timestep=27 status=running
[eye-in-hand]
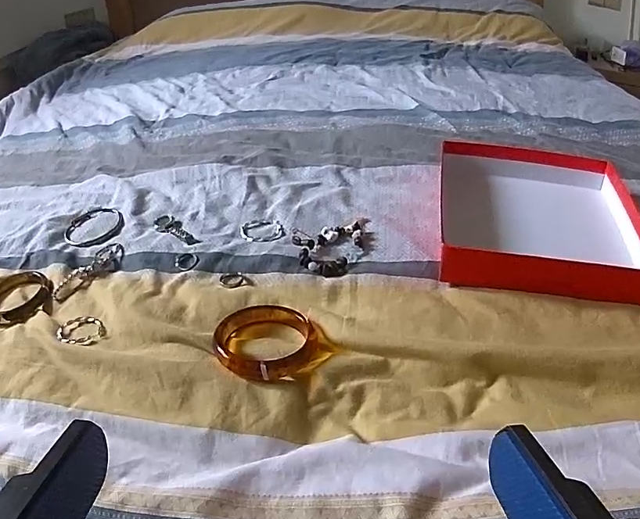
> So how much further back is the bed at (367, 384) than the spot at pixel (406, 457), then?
60 millimeters
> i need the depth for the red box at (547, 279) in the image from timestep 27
363 millimeters
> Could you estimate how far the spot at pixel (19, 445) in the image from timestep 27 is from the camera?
263 millimeters
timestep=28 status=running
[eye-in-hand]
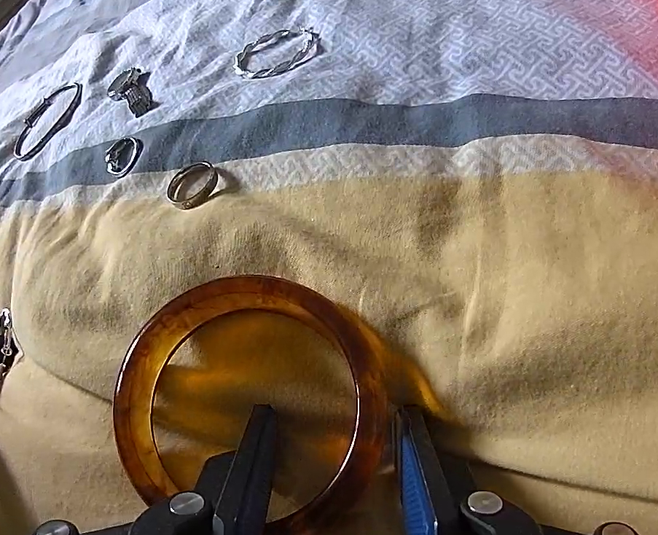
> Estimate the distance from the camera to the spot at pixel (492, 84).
136 millimeters
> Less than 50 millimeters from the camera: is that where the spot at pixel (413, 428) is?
no
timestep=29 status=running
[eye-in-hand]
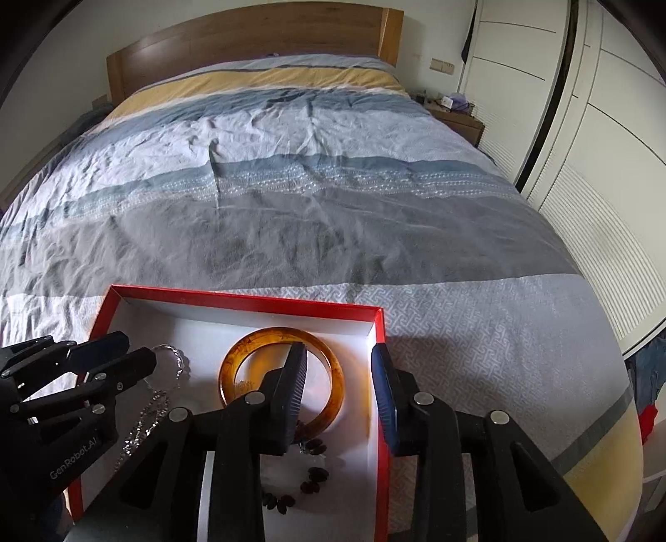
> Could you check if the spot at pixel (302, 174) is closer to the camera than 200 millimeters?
no
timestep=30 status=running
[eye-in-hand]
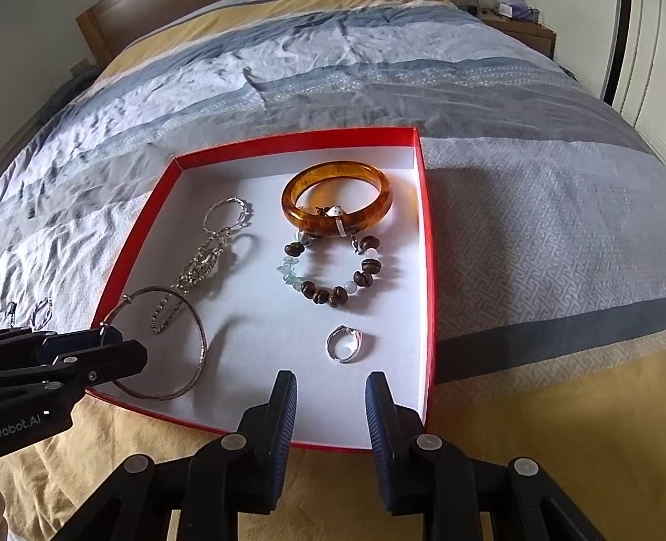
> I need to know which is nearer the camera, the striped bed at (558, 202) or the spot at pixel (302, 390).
the spot at pixel (302, 390)
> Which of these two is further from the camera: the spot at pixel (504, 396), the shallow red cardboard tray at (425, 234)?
the shallow red cardboard tray at (425, 234)
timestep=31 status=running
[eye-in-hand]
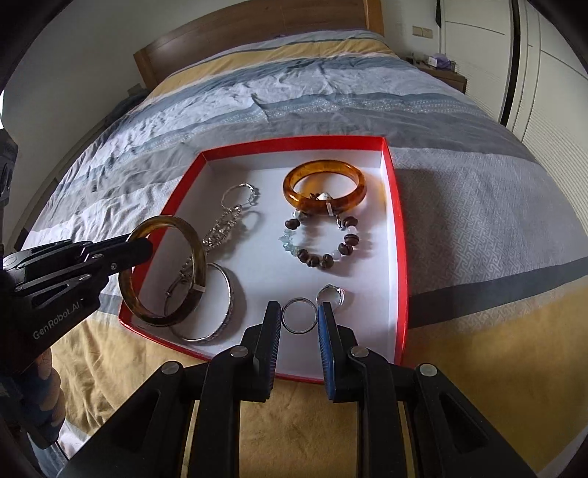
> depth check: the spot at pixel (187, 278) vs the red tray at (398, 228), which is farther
the spot at pixel (187, 278)
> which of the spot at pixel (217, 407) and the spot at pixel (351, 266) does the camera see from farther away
the spot at pixel (351, 266)
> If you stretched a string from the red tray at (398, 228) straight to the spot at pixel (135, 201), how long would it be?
359 millimeters
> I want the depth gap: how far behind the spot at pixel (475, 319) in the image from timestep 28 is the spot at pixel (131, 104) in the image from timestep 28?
117 millimeters
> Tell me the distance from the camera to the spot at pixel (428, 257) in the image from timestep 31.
154 millimeters
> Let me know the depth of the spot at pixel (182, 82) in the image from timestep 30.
573 millimeters
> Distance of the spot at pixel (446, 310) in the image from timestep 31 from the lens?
129 millimeters
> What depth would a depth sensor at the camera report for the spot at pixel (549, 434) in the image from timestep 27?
262 millimeters
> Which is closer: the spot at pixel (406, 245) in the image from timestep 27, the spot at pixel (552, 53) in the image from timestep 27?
the spot at pixel (406, 245) in the image from timestep 27
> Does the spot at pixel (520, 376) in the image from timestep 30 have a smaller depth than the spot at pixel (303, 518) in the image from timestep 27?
yes
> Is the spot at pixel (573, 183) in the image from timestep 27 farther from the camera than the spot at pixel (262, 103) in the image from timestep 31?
yes
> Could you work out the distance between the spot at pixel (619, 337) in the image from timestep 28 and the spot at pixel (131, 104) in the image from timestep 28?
239 millimeters
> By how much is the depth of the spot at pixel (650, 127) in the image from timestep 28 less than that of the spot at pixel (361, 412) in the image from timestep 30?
45 millimeters
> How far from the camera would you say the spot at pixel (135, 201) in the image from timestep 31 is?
283 millimeters
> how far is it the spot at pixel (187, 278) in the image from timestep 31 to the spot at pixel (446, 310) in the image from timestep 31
209 millimeters
